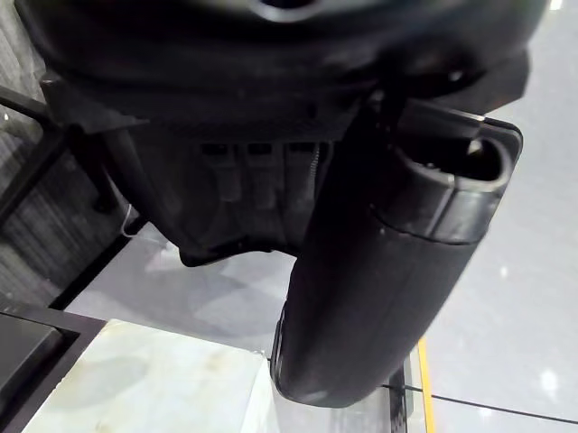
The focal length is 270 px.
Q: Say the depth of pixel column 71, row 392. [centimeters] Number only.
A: 18.8
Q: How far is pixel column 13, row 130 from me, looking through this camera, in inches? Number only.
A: 26.3
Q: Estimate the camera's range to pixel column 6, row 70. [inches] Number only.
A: 24.9
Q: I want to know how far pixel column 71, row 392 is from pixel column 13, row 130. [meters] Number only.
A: 0.816
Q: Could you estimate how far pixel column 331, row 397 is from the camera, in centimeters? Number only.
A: 7.0
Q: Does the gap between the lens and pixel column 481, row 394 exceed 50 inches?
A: No.
